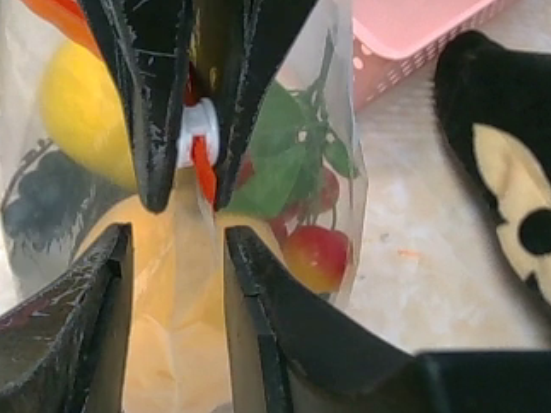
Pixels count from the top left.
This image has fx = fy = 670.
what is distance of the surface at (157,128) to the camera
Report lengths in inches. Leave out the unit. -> 5.4
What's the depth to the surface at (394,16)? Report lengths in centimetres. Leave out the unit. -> 55.9
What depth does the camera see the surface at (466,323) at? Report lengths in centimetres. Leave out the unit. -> 44.6
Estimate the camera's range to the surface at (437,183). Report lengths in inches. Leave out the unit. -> 19.4
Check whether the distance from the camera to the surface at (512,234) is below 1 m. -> Yep.
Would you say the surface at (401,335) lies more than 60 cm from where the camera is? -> Nope.
